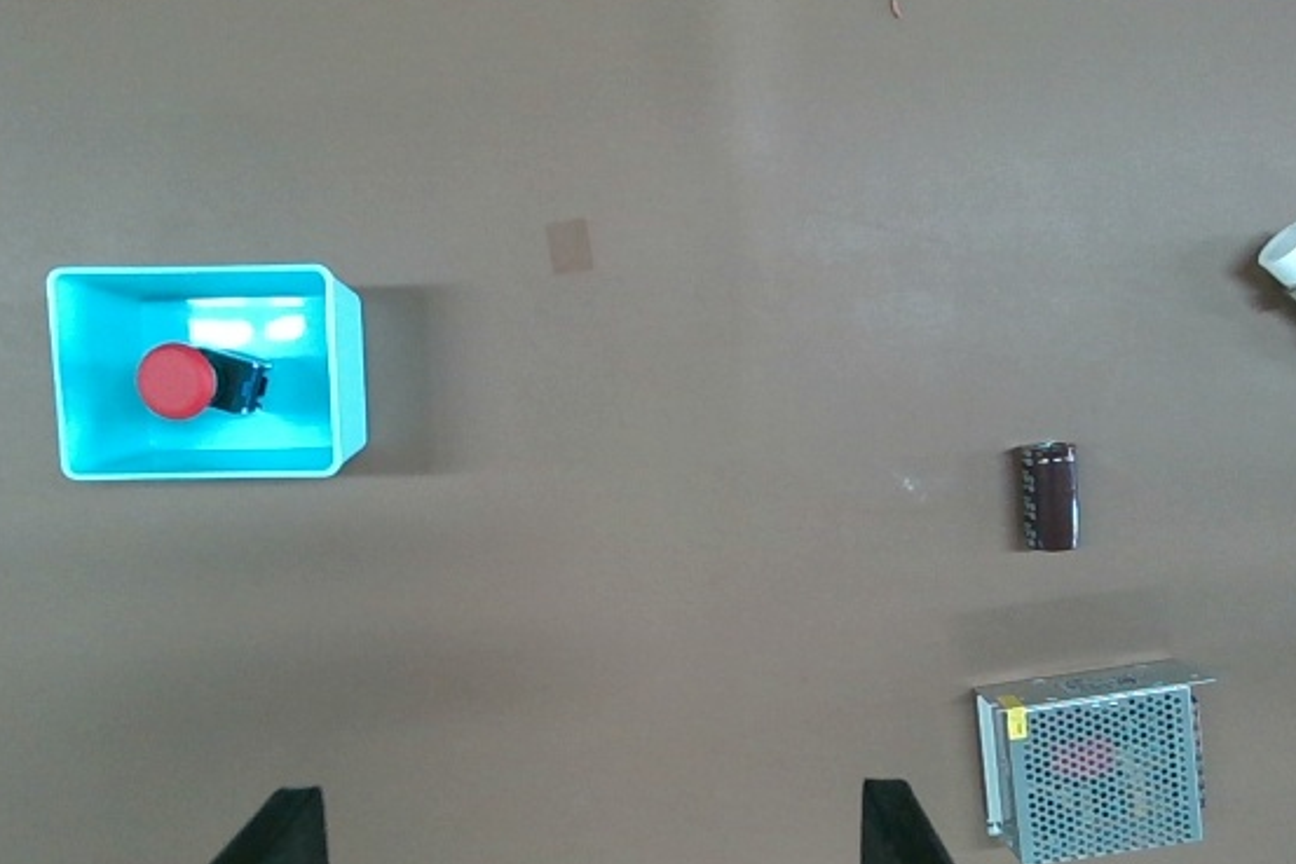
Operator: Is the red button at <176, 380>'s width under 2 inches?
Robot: yes
